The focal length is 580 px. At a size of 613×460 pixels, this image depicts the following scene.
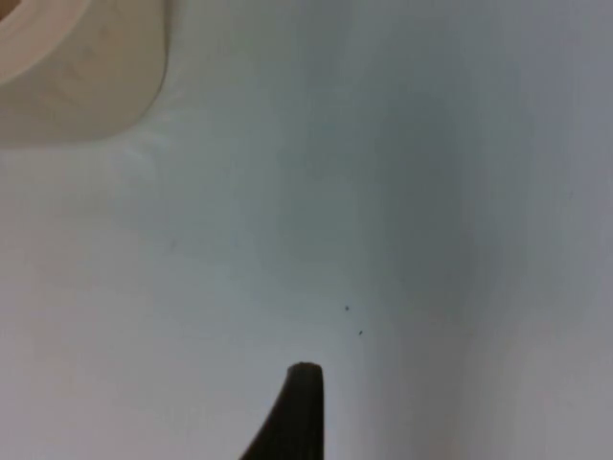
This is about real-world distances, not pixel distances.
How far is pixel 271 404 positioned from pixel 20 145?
8.80 inches

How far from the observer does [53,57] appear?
23.7 cm

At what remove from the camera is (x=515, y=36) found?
0.366 metres

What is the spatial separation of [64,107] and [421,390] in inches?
9.81

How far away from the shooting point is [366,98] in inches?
14.44

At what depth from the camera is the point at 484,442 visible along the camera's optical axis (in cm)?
34.3

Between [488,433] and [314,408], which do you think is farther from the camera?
[488,433]

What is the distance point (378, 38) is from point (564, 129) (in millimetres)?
127

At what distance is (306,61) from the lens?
37.1 centimetres

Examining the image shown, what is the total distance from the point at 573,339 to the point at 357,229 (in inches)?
5.57

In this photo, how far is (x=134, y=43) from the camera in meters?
0.311

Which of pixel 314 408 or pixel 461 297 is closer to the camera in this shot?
pixel 314 408

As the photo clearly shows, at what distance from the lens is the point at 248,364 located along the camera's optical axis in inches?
13.93

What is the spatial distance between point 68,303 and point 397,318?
202mm

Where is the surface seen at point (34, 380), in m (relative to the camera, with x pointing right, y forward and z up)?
(-0.165, 0.359, -0.082)

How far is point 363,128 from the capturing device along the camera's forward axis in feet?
1.197

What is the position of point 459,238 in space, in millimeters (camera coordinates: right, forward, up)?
(93, 355, 5)

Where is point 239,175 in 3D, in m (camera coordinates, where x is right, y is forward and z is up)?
(-0.041, 0.366, 0.045)

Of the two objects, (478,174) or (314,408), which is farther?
(478,174)

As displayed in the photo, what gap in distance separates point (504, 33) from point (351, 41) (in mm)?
95

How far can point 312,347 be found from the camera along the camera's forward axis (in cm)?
35.3
